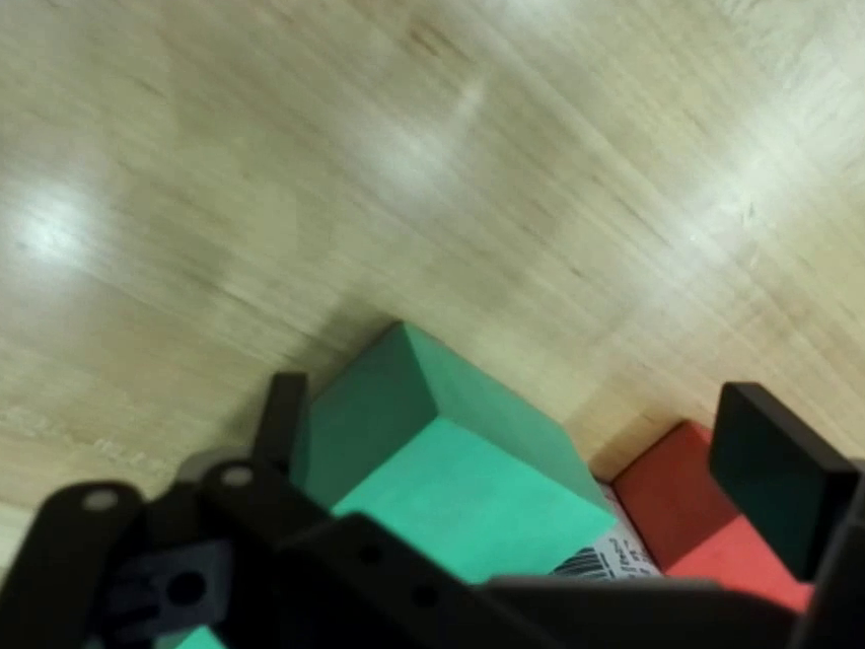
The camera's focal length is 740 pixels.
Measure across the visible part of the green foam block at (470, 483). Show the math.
True size ≈ 8.3 cm
Edge pixels: (328, 388), (573, 553)
Size in pixels = √((573 - 328)² + (553 - 388)²) = 295 px
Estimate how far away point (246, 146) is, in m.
0.159
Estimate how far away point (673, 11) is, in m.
0.160
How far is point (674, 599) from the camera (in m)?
0.093
